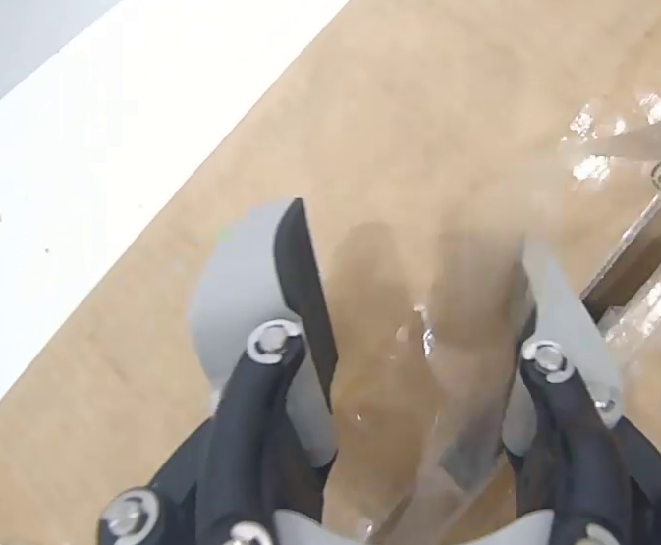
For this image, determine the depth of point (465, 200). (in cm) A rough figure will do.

14

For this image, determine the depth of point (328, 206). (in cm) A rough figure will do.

15

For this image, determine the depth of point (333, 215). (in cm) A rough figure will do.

15

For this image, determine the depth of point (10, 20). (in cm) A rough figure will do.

126

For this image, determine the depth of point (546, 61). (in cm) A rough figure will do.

13

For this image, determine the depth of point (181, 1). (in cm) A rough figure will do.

38

